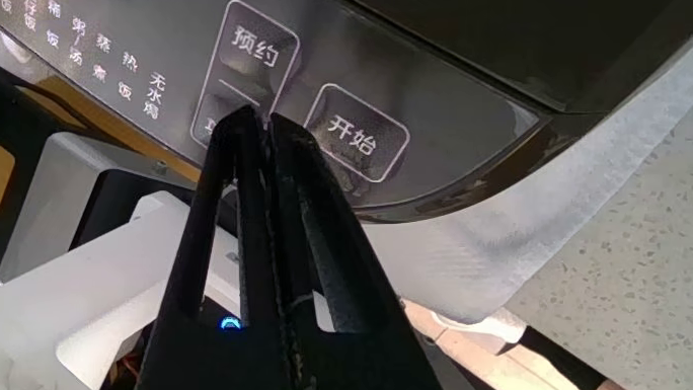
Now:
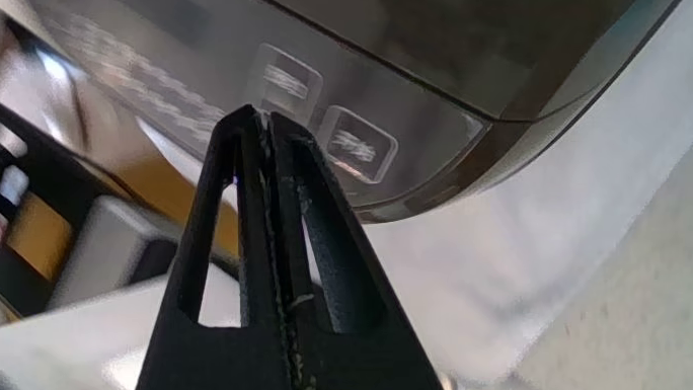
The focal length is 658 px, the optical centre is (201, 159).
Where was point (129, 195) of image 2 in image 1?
[82, 124]
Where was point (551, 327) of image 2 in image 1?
[547, 263]
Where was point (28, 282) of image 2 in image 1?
out of view
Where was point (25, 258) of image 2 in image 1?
out of view
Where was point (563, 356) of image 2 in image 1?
[558, 291]
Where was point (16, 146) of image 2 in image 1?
out of view
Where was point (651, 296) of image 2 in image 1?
[661, 231]
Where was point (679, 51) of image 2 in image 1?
out of view
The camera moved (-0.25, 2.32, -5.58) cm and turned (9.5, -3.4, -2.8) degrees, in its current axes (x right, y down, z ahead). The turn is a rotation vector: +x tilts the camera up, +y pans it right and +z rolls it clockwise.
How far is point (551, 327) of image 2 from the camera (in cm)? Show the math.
Same point in image 1: (547, 263)
Lens distortion: small
Without the rotation = (547, 263) rotated by (-9.5, 3.4, 2.8) degrees = (607, 404)
Parallax in y = 404 − 327 = 77 px
Pixels from centre = 404 − 159 = 245 px
Depth = (focal length × move down − pixels from centre × move ahead) / parallax = (658 × 2.32 − 245 × (-5.58)) / 77 = (1526.56 − (-1367.1)) / 77 = 2893.66 / 77 = 37.6 cm
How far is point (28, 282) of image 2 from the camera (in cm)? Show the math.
Same point in image 1: out of view, so can't triangulate
Estimated depth ≈ 61.9 cm
